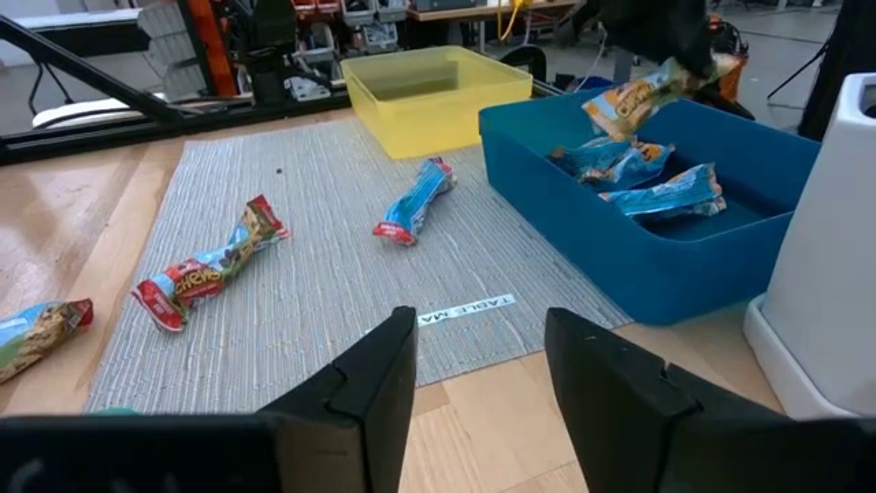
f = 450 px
The along-axis distance from the fingertips to the blue tray at column 682, row 267 works out to twelve centimetres.
For alignment with the small white label at column 503, row 300, the direction of travel is right.
Ignoring sideways offset, the small white label at column 503, row 300 is ahead of the fingertips along the tool axis by seventeen centimetres.
